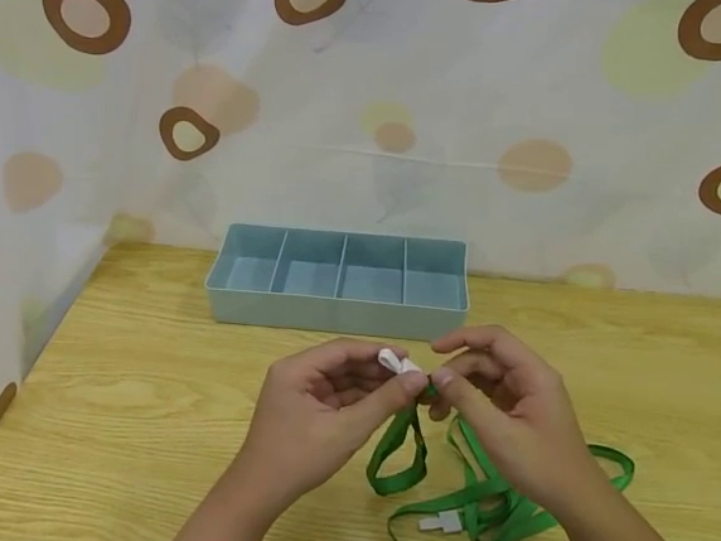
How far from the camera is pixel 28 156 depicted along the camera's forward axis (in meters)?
0.585

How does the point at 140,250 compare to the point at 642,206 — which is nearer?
the point at 642,206

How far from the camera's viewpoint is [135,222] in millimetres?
766

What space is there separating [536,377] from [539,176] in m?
0.319

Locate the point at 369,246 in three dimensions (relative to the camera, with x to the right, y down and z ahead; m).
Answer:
(0.011, -0.033, 0.757)

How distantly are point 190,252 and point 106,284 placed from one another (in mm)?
111

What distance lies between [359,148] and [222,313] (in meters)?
0.255

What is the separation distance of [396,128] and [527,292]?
28.4 cm

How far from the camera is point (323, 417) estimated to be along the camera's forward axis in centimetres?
41.1

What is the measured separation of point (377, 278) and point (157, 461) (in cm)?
33.0

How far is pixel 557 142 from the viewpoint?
620 mm

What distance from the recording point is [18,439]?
0.627m

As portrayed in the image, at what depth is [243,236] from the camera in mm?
772

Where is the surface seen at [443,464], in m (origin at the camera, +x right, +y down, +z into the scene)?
(0.075, 0.195, 0.594)

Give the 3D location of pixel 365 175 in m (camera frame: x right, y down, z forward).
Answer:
(0.006, -0.117, 0.685)

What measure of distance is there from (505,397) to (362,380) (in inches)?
4.00

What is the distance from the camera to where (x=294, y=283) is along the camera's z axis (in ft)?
2.550

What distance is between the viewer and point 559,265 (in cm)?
74.8

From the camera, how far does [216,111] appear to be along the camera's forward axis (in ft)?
2.110
